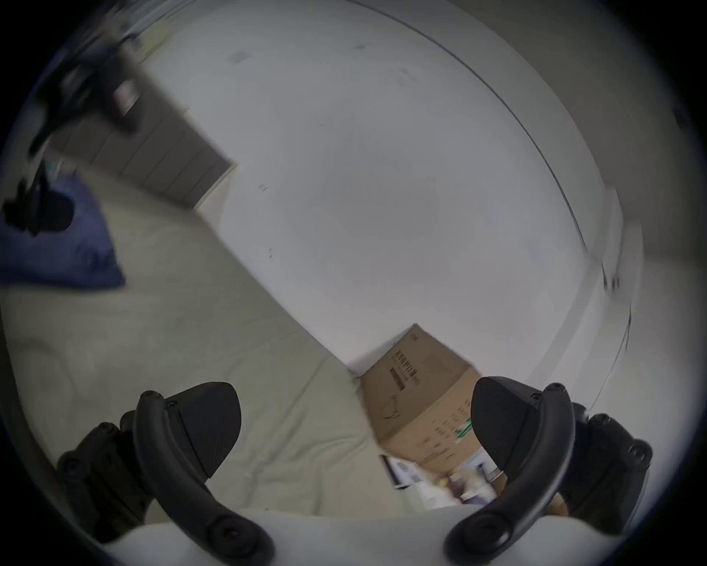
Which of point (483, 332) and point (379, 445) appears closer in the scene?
point (379, 445)

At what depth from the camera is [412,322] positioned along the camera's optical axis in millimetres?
1263

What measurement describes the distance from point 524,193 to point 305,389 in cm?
207.6

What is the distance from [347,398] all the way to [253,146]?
152.1 centimetres

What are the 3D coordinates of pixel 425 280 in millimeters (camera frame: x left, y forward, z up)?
(-443, 1246, 16)

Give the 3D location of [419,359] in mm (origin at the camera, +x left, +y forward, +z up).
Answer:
(-325, 955, -371)

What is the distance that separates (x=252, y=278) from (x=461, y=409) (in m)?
1.21

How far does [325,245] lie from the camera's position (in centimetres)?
116.5

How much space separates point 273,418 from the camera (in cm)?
42.4

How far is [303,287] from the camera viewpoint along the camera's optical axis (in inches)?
46.10

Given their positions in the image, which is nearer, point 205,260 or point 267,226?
point 205,260

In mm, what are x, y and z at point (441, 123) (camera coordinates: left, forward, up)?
(-648, 1160, 1176)

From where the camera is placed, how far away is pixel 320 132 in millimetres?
1085

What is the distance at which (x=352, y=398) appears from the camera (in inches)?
35.06

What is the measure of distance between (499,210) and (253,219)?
66.79 inches

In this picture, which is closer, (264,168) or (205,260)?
(205,260)

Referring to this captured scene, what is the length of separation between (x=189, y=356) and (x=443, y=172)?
1.57m

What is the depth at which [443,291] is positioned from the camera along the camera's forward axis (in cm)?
126.5

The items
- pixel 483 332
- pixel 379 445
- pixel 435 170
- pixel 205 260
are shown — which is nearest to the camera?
pixel 379 445

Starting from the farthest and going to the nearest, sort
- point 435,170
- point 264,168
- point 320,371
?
point 435,170, point 264,168, point 320,371

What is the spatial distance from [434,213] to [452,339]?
84.8 centimetres

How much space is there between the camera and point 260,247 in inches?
44.12

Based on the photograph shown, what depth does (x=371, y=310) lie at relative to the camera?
122.7 cm
